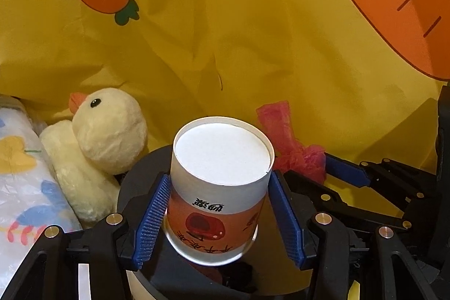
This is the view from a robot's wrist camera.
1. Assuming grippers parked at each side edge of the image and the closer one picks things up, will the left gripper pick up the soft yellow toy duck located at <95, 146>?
Yes
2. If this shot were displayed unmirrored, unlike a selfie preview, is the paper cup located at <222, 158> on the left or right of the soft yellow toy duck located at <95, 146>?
Right
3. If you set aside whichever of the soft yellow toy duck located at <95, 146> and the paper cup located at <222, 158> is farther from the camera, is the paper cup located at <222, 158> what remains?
Yes
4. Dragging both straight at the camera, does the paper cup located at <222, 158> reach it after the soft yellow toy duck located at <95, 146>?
No
